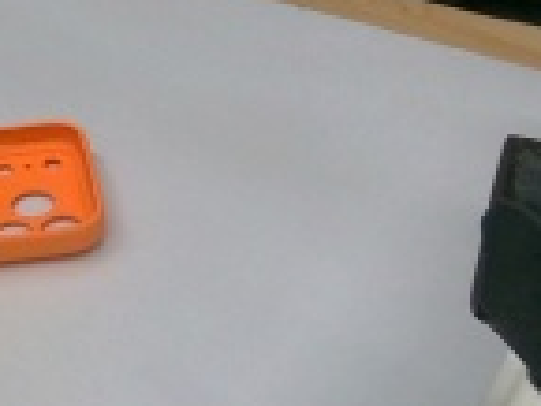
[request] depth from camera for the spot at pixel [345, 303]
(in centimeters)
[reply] Approximately 28.7 cm
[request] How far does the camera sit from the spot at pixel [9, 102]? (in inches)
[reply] Approximately 14.5 in
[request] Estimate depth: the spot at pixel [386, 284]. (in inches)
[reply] Approximately 11.7 in
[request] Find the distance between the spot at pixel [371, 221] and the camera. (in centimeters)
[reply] Approximately 32.4 cm
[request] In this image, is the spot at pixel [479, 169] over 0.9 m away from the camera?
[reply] No
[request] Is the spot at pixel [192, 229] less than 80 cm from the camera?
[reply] Yes
